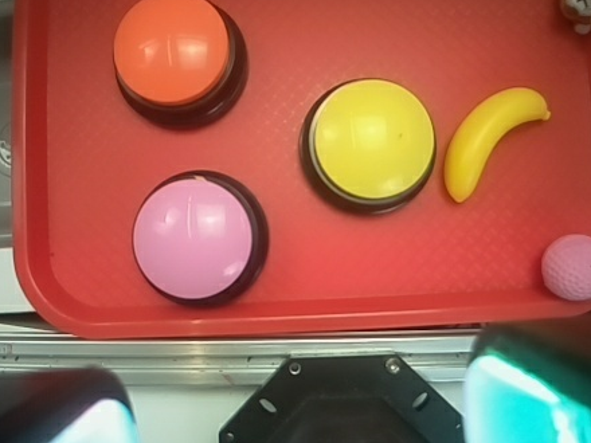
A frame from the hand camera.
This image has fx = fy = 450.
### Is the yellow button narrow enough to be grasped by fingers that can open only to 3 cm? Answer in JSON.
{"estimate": false}

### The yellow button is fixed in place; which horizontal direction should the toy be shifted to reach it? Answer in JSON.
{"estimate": "left"}

